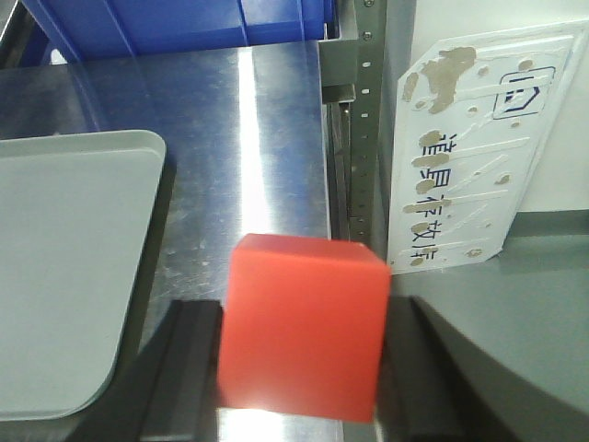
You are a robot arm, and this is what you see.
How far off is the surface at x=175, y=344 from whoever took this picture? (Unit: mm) 95mm.
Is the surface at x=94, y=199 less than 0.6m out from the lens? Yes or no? Yes.
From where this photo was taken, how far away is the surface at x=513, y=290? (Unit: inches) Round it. 44in.
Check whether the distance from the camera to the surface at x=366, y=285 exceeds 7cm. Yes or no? Yes.
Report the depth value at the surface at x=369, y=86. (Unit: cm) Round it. 71cm.
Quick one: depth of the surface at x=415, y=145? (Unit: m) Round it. 0.86m.
